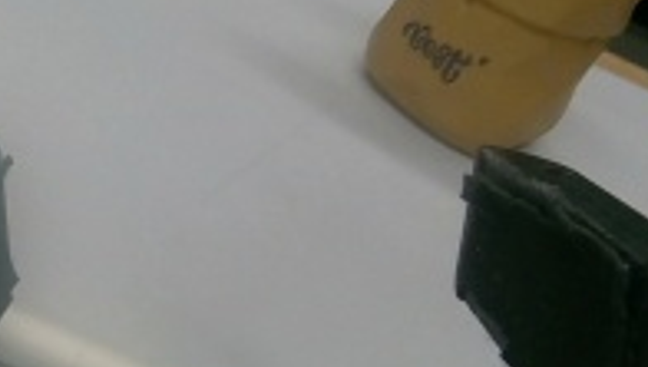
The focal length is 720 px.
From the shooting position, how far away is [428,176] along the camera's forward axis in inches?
11.29

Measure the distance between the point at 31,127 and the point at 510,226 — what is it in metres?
0.175

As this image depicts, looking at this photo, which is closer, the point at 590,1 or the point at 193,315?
the point at 193,315

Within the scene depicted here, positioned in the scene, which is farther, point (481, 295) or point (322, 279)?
point (322, 279)

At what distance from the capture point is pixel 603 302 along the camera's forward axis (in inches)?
3.16

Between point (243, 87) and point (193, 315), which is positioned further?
point (243, 87)

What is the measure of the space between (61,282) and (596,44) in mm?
215

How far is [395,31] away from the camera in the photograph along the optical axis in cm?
31.0

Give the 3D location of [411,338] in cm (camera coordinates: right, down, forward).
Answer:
(2.4, 4.4, 21.6)

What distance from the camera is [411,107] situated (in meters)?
0.309

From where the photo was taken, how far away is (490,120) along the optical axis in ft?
0.979

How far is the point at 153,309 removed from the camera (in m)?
0.186

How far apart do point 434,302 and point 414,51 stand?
11.4 cm

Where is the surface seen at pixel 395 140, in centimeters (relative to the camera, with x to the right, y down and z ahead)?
(2.7, -1.7, 30.0)

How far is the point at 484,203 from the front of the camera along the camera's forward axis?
0.099 metres

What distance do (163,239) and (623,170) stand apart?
23.0 centimetres

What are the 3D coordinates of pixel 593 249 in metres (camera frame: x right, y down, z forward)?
(0.027, 0.007, 0.082)

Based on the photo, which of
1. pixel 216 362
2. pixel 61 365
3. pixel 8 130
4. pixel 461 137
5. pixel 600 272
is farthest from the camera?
pixel 461 137

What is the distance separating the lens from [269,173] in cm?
25.2

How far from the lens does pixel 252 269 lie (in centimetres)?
21.2

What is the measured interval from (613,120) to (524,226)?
1.071ft

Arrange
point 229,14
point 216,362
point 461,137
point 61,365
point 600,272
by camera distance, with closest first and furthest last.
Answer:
point 600,272, point 61,365, point 216,362, point 461,137, point 229,14

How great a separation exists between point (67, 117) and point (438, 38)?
14.7 centimetres
